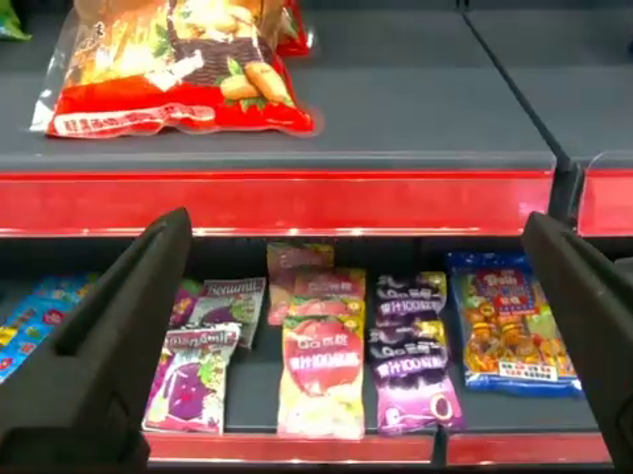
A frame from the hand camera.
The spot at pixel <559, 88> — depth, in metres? 0.329 m
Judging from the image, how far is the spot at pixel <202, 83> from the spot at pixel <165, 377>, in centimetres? 44.2 cm
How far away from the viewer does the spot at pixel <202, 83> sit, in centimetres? 27.7 cm
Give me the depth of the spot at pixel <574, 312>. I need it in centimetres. 10.2 cm
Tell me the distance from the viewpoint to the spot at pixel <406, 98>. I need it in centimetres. 32.1 cm
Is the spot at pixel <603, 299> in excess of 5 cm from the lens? yes
